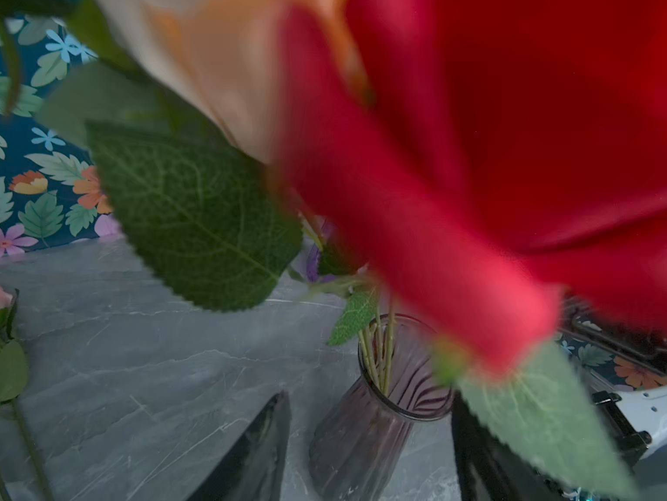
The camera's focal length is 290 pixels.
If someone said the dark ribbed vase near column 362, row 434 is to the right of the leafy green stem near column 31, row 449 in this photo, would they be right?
yes
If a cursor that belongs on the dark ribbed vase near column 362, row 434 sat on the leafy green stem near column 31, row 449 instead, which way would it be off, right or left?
left
